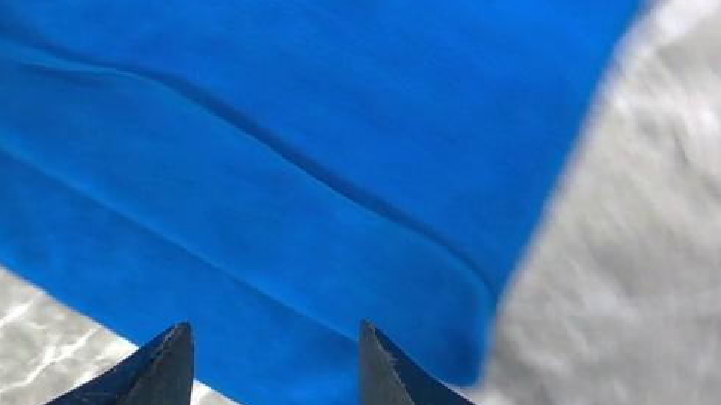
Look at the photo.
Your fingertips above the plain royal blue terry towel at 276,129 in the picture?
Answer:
no
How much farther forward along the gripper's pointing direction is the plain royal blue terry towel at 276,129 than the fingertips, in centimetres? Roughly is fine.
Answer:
around 10 cm
